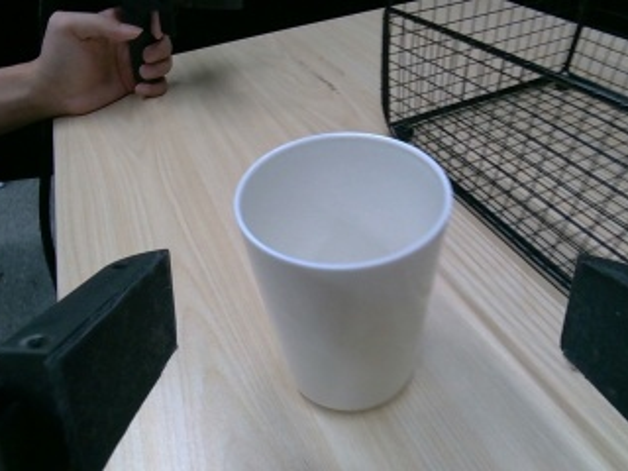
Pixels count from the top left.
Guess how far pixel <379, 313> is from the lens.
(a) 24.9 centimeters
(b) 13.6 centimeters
b
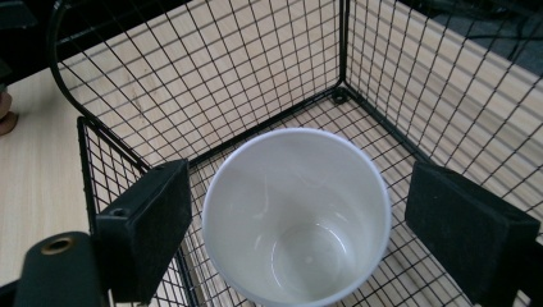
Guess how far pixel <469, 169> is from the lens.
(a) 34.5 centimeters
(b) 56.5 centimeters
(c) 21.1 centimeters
c
